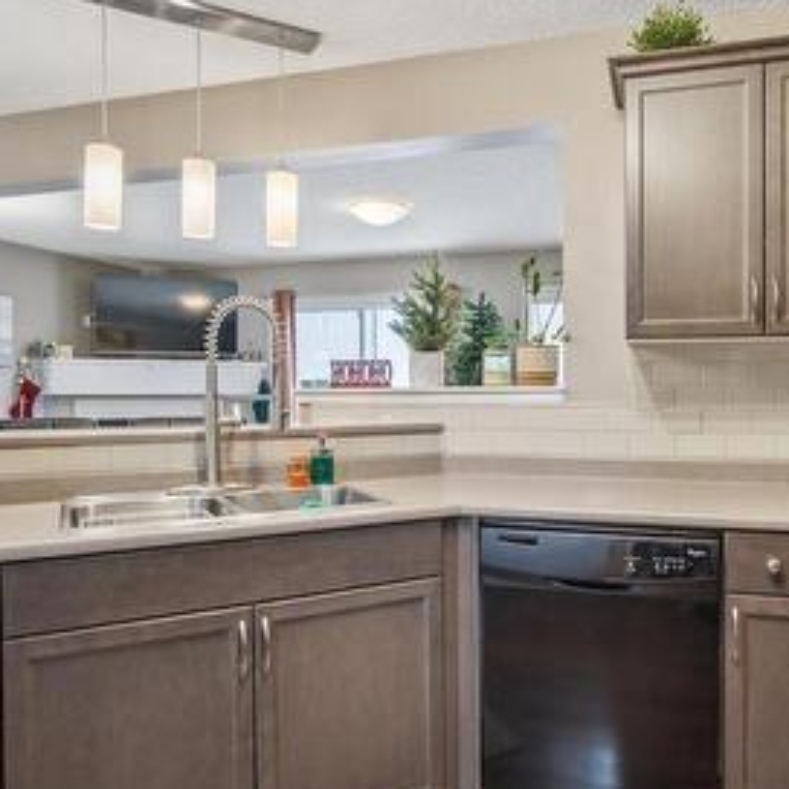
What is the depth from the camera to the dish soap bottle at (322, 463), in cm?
252.5
